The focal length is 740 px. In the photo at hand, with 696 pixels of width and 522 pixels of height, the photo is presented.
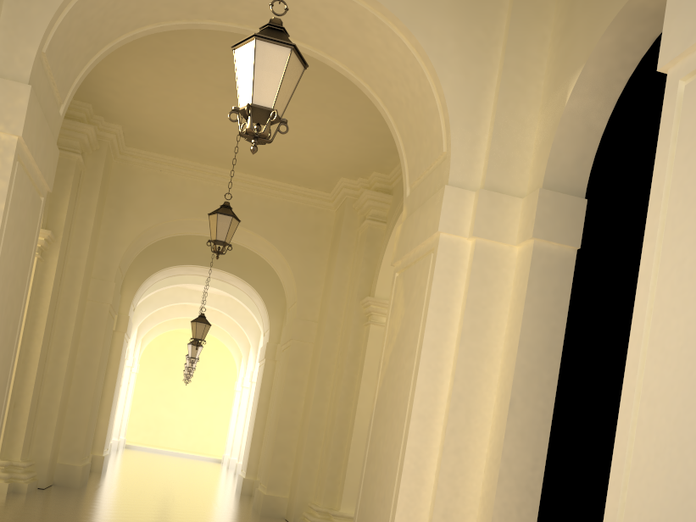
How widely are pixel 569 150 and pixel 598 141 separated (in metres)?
0.27

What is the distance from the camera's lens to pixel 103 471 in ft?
59.4

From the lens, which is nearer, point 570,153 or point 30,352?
point 570,153

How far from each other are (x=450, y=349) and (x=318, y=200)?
9.24m

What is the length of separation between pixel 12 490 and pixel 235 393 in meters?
24.0

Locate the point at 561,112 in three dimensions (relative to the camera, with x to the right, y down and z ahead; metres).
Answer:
(1.78, -1.21, 6.66)

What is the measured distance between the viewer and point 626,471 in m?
3.28

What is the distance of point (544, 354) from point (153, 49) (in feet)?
24.2

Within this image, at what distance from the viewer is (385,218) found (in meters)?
14.0

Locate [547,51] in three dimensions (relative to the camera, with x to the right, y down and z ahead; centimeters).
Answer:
(179, -185, 729)

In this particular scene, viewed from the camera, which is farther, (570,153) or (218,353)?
(218,353)

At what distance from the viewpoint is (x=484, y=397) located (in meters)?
6.47

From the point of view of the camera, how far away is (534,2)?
7351 mm

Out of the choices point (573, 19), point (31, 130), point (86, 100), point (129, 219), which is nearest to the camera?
point (31, 130)

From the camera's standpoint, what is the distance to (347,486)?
12.4 metres

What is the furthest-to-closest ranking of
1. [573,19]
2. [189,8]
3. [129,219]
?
[129,219] > [189,8] > [573,19]

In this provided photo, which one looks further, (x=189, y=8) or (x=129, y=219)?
(x=129, y=219)

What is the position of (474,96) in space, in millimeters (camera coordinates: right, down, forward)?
(1129, -1446, 7143)

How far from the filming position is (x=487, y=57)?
725cm

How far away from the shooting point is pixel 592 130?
6.71m

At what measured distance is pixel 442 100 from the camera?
23.4 feet

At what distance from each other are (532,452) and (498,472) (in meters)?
0.35

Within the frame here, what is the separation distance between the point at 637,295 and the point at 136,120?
449 inches
